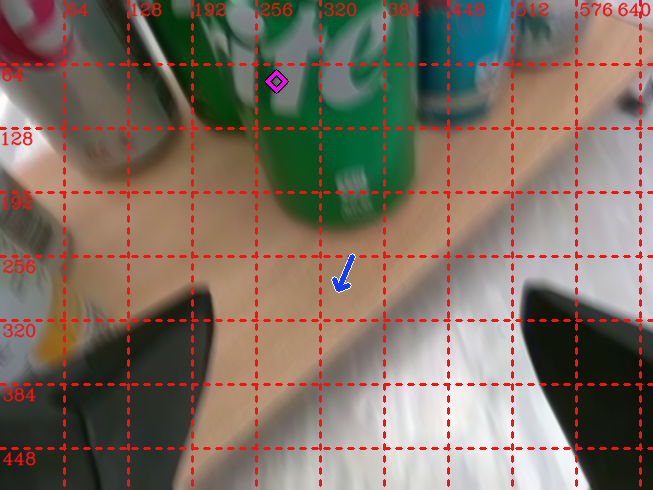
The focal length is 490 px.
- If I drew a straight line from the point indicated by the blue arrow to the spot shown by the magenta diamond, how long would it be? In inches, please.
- The point indicated by the blue arrow and the spot shown by the magenta diamond sit about 3.4 inches from each other.
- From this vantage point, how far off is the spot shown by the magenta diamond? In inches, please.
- The z-distance from the camera to the spot shown by the magenta diamond is 5.3 inches.
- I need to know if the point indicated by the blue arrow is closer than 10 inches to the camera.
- yep
